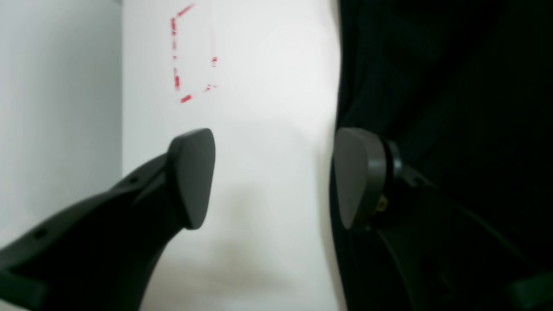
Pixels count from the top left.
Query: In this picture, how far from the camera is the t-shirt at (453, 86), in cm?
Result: The z-distance from the camera to the t-shirt at (453, 86) is 16.4 cm.
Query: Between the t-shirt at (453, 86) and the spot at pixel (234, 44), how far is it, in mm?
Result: A straight line from the spot at pixel (234, 44) to the t-shirt at (453, 86) would be 241 mm long.
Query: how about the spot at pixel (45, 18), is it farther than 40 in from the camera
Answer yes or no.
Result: No.
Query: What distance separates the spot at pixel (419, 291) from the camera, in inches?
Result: Relative to the camera, the spot at pixel (419, 291) sits at a depth of 2.8 in.
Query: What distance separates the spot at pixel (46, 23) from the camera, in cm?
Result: Along the camera's viewing axis, the spot at pixel (46, 23) is 50.5 cm out.
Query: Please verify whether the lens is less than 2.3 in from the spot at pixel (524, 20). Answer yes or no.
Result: No.
